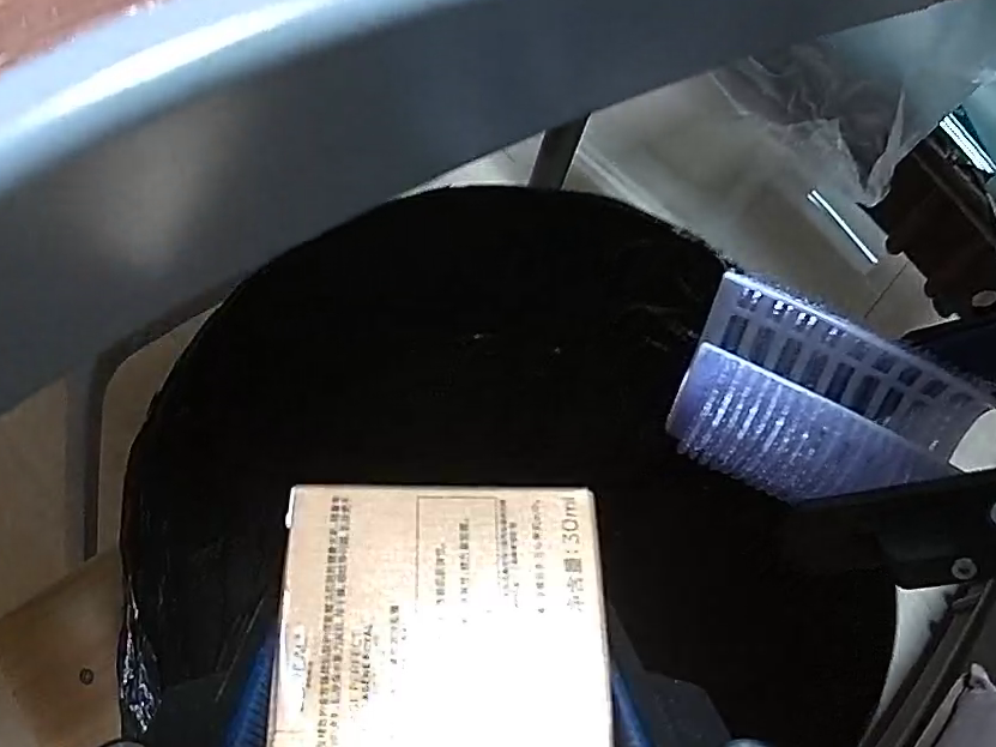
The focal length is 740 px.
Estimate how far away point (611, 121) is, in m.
1.12
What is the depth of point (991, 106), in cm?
53.8
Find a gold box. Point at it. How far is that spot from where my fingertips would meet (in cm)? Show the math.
Where the fingertips would meet: at (430, 644), depth ≈ 13.1 cm
Gold box: at (442, 685), depth ≈ 9.5 cm
Forward = object depth - fingertip depth = 9.5 - 13.1 = -3.6 cm
Right of the fingertips ≈ 0.2 cm
Down from the fingertips ≈ -0.4 cm
Straight-line distance = √(forward² + right² + down²) = √((-3.6)² + 0.2² + (-0.4)²) = 3.6 cm
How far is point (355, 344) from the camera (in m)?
0.21
